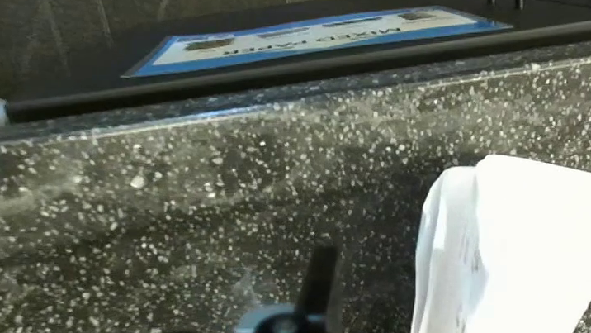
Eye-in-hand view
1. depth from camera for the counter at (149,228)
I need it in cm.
27.2cm.
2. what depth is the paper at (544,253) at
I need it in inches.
Roughly 10.0in from the viewpoint.
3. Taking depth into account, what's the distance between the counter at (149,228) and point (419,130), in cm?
Somewhere around 12.4cm.
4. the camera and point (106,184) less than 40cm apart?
Yes
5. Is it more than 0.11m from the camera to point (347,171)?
Yes
